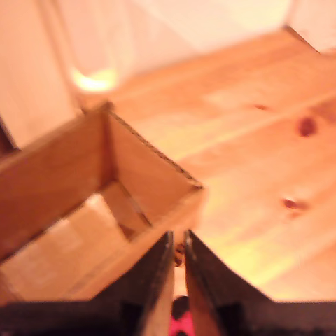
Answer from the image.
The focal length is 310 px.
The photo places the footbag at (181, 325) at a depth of 32.1 cm.
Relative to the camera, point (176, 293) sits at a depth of 33.8 cm.
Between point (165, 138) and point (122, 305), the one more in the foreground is point (122, 305).
